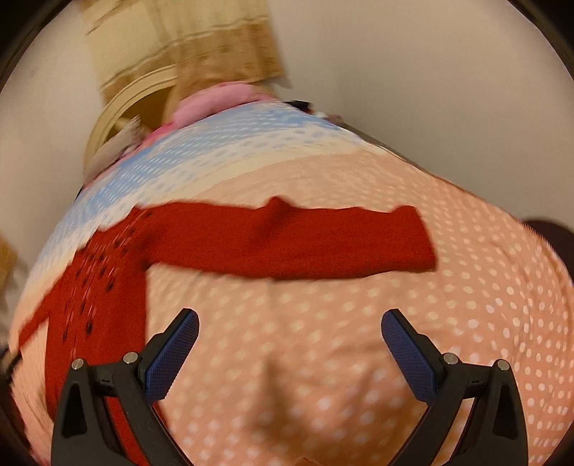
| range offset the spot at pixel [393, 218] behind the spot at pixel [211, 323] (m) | 0.041 |
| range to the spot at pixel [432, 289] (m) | 0.171 |
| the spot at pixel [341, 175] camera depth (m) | 0.348 |
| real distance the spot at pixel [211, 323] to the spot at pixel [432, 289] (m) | 0.212 |
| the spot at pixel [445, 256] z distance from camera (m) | 0.191 |
